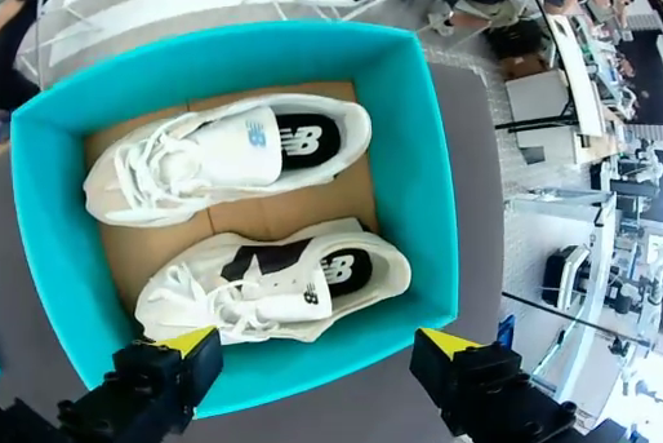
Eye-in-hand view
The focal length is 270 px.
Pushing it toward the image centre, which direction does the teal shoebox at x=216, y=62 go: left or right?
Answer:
right
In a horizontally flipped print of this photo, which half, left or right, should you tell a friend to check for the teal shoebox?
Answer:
right
